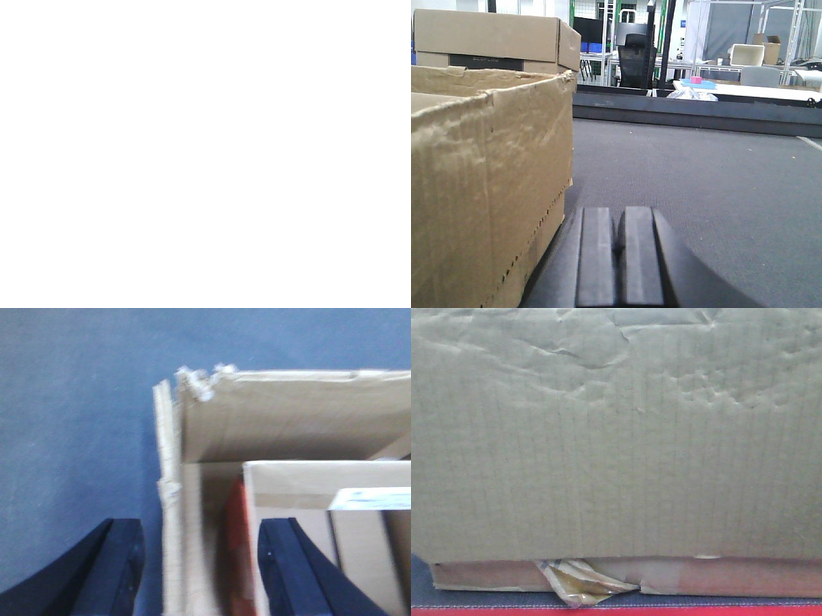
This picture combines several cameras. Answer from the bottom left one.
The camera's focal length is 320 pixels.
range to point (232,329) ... 51.4 centimeters.
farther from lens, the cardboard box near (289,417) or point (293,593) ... The cardboard box near (289,417).
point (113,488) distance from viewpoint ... 38.3 centimeters.
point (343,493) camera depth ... 26.4 centimeters.
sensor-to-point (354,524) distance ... 36.1 centimeters.
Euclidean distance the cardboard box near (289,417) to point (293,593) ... 23.4 centimeters.
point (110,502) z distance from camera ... 37.6 centimeters.
